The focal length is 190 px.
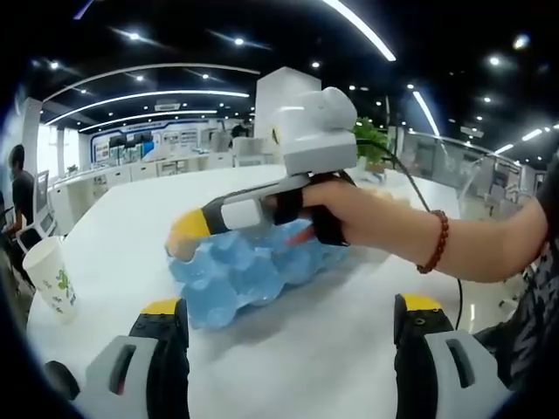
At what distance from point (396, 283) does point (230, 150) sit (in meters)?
3.537

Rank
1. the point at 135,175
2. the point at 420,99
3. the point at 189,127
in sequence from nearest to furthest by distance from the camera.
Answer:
the point at 135,175 < the point at 420,99 < the point at 189,127

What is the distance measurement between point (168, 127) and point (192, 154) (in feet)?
13.054

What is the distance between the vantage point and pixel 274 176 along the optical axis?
0.845 m

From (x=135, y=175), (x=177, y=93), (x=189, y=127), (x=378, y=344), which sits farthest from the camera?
(x=189, y=127)

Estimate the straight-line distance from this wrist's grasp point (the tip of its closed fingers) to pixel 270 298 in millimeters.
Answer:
35

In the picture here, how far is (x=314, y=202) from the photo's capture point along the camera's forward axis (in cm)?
15.1

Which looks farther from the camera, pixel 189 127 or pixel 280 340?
pixel 189 127

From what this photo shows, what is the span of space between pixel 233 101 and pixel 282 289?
636.6 cm

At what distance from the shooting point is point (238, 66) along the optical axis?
3088mm

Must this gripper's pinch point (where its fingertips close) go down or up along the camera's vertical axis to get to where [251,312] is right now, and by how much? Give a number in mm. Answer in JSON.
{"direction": "down", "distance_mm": 46}

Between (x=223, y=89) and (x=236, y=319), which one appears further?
(x=223, y=89)

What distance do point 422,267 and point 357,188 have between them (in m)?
0.109

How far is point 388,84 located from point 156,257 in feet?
15.851

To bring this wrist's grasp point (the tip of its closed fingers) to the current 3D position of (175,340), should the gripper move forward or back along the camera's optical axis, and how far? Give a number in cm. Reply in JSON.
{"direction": "back", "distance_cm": 6.6}

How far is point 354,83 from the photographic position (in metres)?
3.435

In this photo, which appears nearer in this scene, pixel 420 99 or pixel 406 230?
pixel 406 230

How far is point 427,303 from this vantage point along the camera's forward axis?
7.5 cm

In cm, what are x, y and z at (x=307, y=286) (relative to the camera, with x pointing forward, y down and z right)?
(20.0, 8.5, 2.3)

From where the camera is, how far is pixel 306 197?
0.149 meters

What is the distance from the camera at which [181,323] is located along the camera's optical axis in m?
0.077

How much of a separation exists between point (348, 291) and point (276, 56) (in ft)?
13.597

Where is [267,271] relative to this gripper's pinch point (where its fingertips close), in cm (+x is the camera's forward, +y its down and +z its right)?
(5.6, 0.8, -1.7)

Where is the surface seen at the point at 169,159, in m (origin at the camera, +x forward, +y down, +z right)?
(2.360, -0.825, -1.801)

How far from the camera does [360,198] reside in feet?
0.478

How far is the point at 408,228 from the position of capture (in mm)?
138

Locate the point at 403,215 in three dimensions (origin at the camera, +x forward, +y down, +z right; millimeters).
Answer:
(140, 2, 103)
